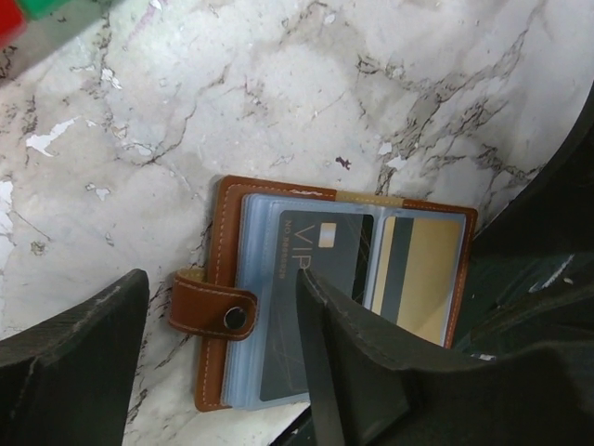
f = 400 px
Does a push to the left in the image carry the gold credit card at <420, 239> away from or toward the leather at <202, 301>?
Toward.
Which way could the gold credit card at <420, 239> slide in the image and risk hitting the dark grey credit card at <325, 239>, right or left?
Left.
For the dark grey credit card at <325, 239> to have a smaller x coordinate than the leather, which way must the x-axis increase across the image: right or left?
Left.
